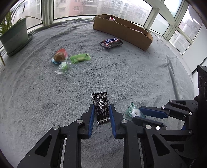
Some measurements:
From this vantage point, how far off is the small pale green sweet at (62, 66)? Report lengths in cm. 14.0
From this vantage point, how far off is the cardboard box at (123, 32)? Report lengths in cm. 24.5
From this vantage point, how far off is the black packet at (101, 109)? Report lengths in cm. 11.6
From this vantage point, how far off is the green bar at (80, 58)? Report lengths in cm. 16.9
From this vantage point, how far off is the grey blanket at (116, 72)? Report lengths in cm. 17.5
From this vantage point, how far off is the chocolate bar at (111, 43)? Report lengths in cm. 20.5
